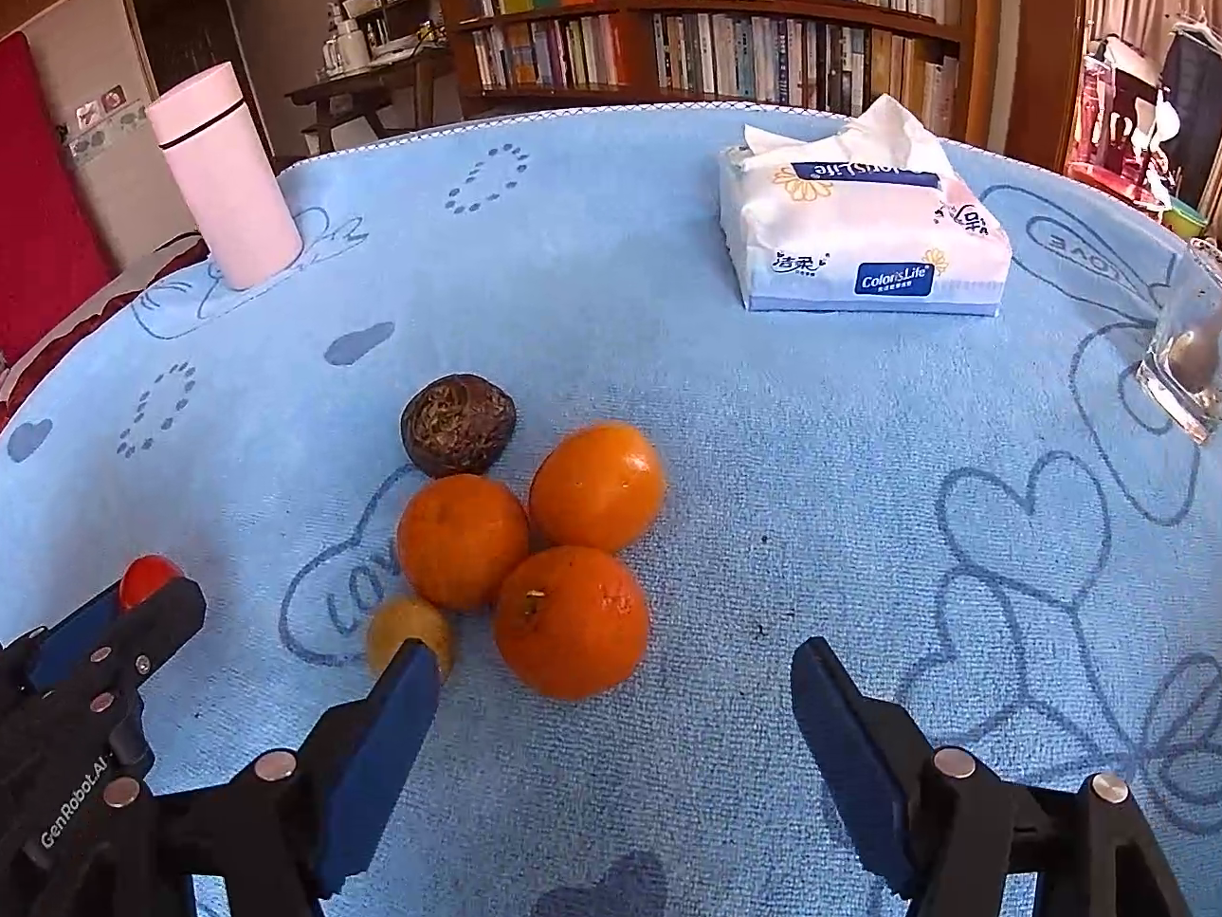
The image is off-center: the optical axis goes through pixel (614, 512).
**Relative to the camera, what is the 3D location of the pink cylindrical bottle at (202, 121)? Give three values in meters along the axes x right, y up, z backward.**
(-0.245, 0.226, -0.231)

